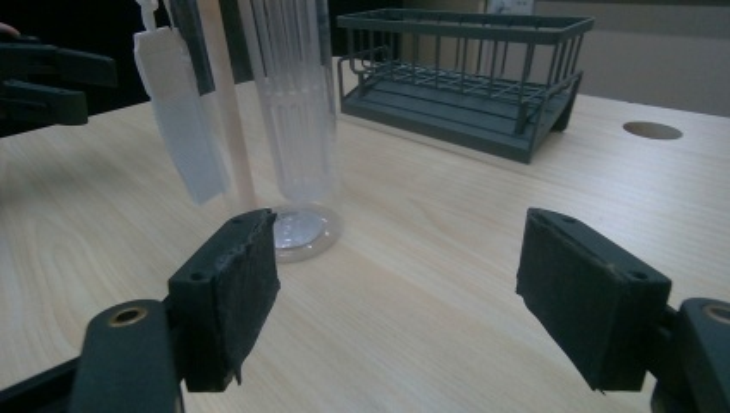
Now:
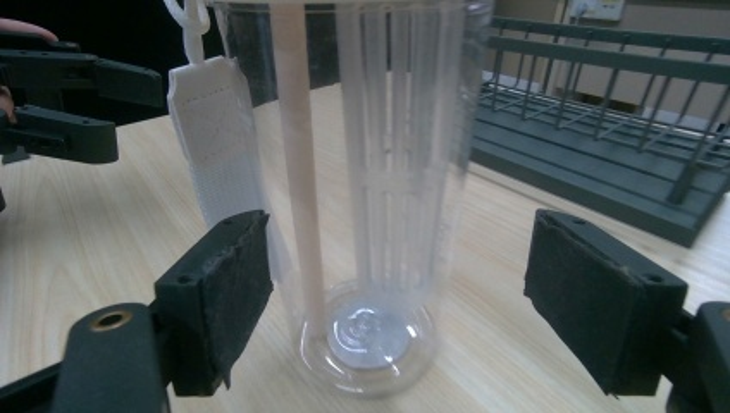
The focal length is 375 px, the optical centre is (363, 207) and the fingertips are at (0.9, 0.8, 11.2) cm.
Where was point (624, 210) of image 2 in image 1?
[489, 146]
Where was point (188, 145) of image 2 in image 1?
[150, 84]
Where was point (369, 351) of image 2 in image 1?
[293, 240]
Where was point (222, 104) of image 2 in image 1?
[171, 58]
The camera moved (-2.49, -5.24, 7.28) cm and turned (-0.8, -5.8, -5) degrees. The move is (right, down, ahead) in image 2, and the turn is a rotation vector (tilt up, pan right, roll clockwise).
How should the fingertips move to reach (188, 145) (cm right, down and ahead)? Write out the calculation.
In image 1: (150, 84)
Lens distortion: small
Corrected for the turn = (150, 84) rotated by (0.8, 5.8, 5) degrees = (208, 69)
Disparity in y = 69 - 145 = -76 px
Pixels from centre = 69 - 207 = -138 px
Depth = (focal length * move down - pixels from centre * move ahead) / disparity = (375 * (-5.24) - (-138) * 7.28) / (-76) = (-1965 - (-1004.64)) / (-76) = -960.36 / (-76) = 12.6 cm
Right of the camera = (x - centre x) * depth / focal length = (188 - 363) * 12.6 / 375 = -5.9 cm
Down from the camera = (y - centre y) * depth / focal length = (145 - 207) * 12.6 / 375 = -2.1 cm
Offset = (right, down, depth) - fingertips = (-5.9, -2.1, 12.6) - (0.9, 0.8, 11.2) = (-6.8, -2.9, 1.4) cm
If I closed now, would that point be between the fingertips? no
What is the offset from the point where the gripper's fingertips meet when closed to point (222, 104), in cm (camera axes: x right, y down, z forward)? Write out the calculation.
In image 1: (171, 58)
Lens distortion: small
Corrected for the turn = (171, 58) rotated by (0.8, 5.8, 5) degrees = (229, 44)
Disparity in y = 44 - 104 = -60 px
Pixels from centre = 44 - 207 = -163 px
Depth = (focal length * move down - pixels from centre * move ahead) / disparity = (375 * (-5.24) - (-163) * 7.28) / (-60) = (-1965 - (-1186.64)) / (-60) = -778.36 / (-60) = 13.0 cm
Right of the camera = (x - centre x) * depth / focal length = (222 - 363) * 13.0 / 375 = -4.9 cm
Down from the camera = (y - centre y) * depth / focal length = (104 - 207) * 13.0 / 375 = -3.6 cm
Offset = (right, down, depth) - fingertips = (-4.9, -3.6, 13.0) - (0.9, 0.8, 11.2) = (-5.8, -4.4, 1.8) cm
If I closed now, would that point be between the fingertips? no
